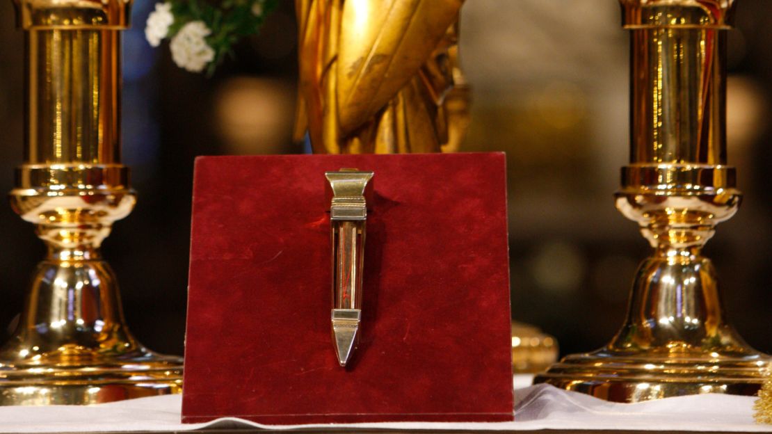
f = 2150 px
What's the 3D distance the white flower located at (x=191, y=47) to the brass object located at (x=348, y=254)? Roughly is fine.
around 0.6 m
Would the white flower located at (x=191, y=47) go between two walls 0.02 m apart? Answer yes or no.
no
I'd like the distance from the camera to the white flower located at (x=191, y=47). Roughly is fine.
around 2.0 m
